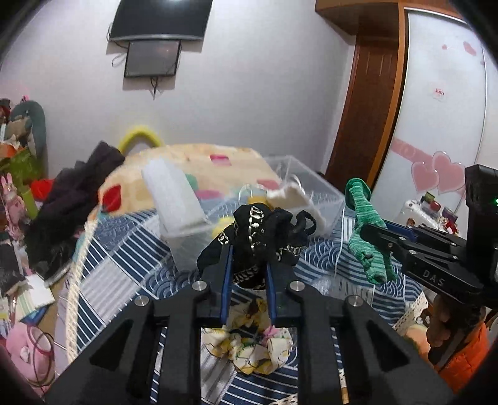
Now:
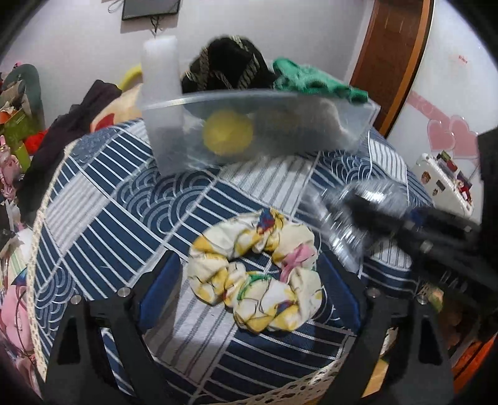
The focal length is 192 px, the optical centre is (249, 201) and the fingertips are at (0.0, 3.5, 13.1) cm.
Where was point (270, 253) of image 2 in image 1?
[256, 326]
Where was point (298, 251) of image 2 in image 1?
[270, 329]
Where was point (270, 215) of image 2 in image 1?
[255, 305]
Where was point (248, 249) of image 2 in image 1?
[241, 325]
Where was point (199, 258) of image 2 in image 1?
[211, 333]
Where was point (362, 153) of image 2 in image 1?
[335, 235]
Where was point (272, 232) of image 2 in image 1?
[257, 315]
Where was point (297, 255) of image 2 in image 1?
[270, 331]
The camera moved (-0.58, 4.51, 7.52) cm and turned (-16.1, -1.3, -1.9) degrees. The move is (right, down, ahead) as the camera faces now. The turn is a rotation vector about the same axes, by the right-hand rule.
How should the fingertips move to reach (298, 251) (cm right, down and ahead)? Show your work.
Same point in image 1: (270, 329)
Lens distortion: too large to triangulate
Depth ≈ 11.2 cm
Right of the camera ≈ 3.0 cm
Down from the camera ≈ 3.1 cm
From the fingertips = (right, down, depth) − fingertips = (3.0, 3.1, 11.2) − (0.0, 3.5, 13.1) = (3.0, -0.4, -1.9) cm
Between the fingers? maybe
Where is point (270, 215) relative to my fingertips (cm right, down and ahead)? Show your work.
Same point in image 1: (255, 305)
Lens distortion: too large to triangulate
Depth ≈ 12.7 cm
Right of the camera = (x − centre x) × depth ÷ focal length = (270 − 249) × 12.7 ÷ 192 = 1.4 cm
Down from the camera = (y − centre y) × depth ÷ focal length = (215 − 201) × 12.7 ÷ 192 = 0.9 cm
From the fingertips = (right, down, depth) − fingertips = (1.4, 0.9, 12.7) − (0.0, 3.5, 13.1) = (1.4, -2.6, -0.4) cm
Between the fingers? no
